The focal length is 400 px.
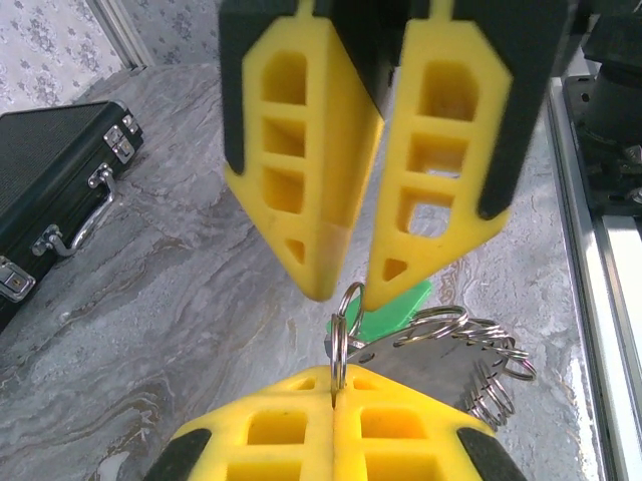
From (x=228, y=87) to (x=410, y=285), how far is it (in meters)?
0.058

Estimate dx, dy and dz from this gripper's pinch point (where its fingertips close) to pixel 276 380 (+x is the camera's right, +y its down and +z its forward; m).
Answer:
(-0.036, 0.063, 0.184)

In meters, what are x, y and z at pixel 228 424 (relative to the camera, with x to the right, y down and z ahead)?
(-0.016, 0.031, 0.066)

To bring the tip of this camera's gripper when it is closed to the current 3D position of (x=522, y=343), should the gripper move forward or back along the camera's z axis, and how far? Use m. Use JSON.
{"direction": "forward", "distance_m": 0.166}

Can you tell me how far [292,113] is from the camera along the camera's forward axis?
0.268 feet

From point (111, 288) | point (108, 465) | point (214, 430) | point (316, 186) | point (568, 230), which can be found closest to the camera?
point (214, 430)

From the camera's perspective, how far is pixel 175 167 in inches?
18.76

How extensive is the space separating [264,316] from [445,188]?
10.18 inches

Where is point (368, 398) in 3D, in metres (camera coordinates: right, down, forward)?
(0.008, 0.029, 0.073)

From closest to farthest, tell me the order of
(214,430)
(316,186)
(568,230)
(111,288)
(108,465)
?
1. (214,430)
2. (316,186)
3. (108,465)
4. (568,230)
5. (111,288)

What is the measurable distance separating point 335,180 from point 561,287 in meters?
0.254

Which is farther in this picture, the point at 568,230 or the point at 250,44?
the point at 568,230

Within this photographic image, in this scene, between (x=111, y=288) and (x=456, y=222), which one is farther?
(x=111, y=288)

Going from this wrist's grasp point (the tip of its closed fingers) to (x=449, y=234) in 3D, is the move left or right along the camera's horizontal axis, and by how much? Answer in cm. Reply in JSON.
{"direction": "right", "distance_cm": 2.3}

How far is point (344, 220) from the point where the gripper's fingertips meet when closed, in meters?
0.042

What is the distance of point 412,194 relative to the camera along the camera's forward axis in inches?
3.16

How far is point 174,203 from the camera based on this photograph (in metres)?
0.431

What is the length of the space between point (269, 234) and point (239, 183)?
0.014 meters

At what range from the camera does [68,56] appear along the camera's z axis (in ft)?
2.204

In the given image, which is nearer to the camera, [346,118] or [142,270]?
[346,118]

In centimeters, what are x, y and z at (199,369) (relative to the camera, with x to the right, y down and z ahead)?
(-9.5, 9.6, 29.4)

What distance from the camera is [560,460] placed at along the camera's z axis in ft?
0.702

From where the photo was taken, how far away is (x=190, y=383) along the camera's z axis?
0.288m

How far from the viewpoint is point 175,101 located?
0.595m

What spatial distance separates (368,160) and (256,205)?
0.042 m

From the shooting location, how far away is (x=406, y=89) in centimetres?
7.2

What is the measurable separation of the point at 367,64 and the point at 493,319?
0.226 meters
